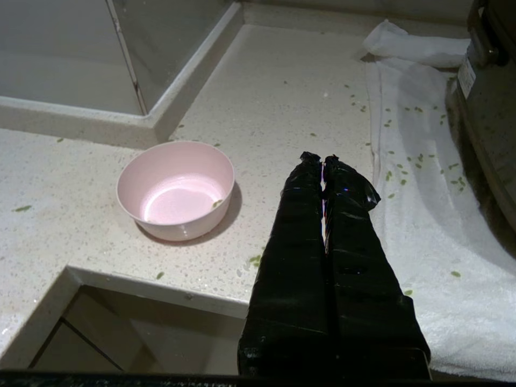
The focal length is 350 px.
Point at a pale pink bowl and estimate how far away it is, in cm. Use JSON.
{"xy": [175, 183], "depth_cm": 41.7}
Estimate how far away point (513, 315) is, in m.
0.33
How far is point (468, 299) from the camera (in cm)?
34.0
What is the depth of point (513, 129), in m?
0.34
